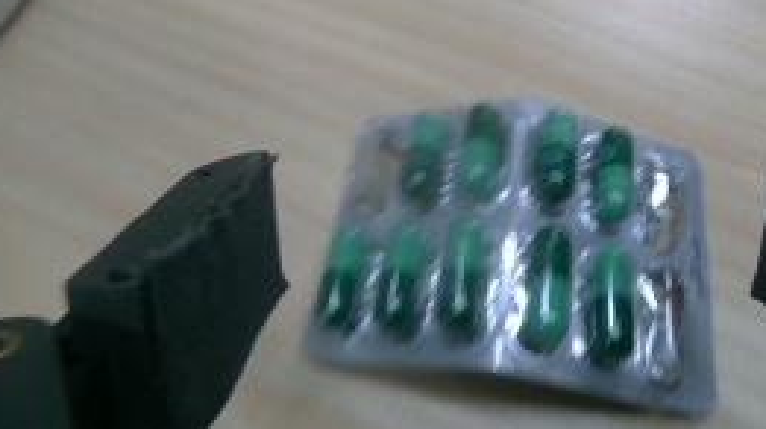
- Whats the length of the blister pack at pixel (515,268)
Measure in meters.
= 0.079
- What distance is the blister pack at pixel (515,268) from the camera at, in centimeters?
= 11.8
